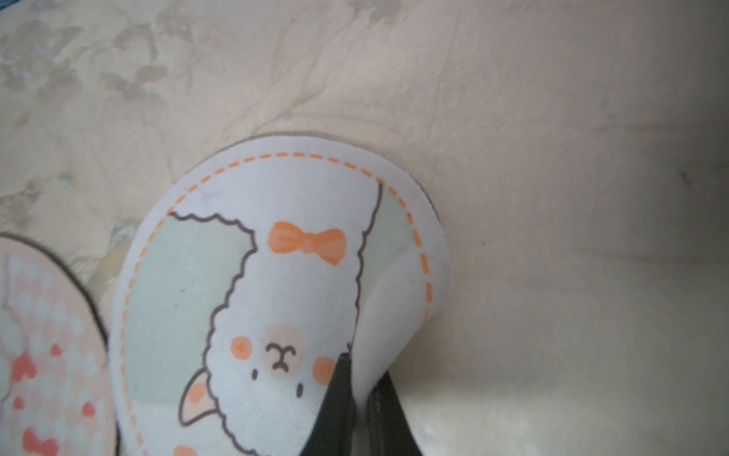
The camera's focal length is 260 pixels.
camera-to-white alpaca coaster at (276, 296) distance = 4.4 in
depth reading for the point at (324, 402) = 2.8 in
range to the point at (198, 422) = 4.6 in
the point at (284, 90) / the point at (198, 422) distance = 5.8 in
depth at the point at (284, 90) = 4.6 in
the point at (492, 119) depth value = 4.0 in
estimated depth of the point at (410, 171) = 4.2 in
